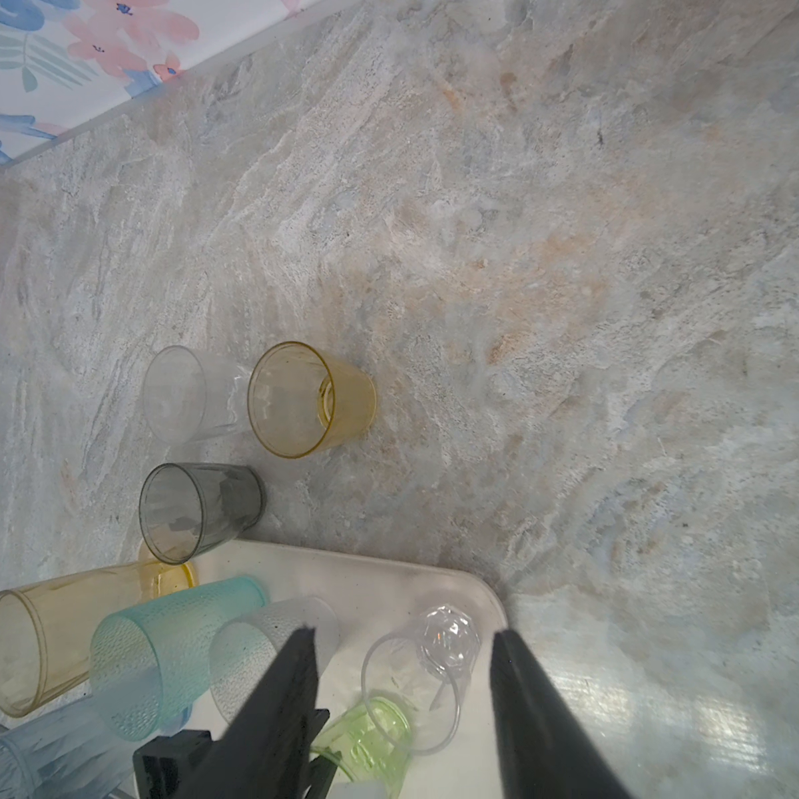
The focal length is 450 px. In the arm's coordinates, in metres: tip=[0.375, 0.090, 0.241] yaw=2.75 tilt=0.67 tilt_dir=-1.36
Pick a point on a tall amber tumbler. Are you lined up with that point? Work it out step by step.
Tall amber tumbler: pixel (40, 622)
Going straight down, the gripper lands at: (554, 505)
Gap right in the picture ≈ -0.338 m
Gap up in the picture ≈ -0.083 m
Picture right, in the arm's axes = (cos(yaw), sin(yaw)) = (cos(2.75), sin(2.75)) = (-0.924, 0.382)
Picture up, in the arm's axes = (-sin(yaw), cos(yaw)) = (-0.382, -0.924)
Move = gap right · picture right + gap up · picture up = -0.338 · (-0.924, 0.382) + (-0.083) · (-0.382, -0.924) = (0.344, -0.052) m
Goal = tip + move = (0.375, 0.090) + (0.344, -0.052) = (0.719, 0.038) m
Distance to move = √(0.344² + (-0.052)²) = 0.348 m
Lined up (within 0.02 m)? 0.348 ≥ 0.02, so no
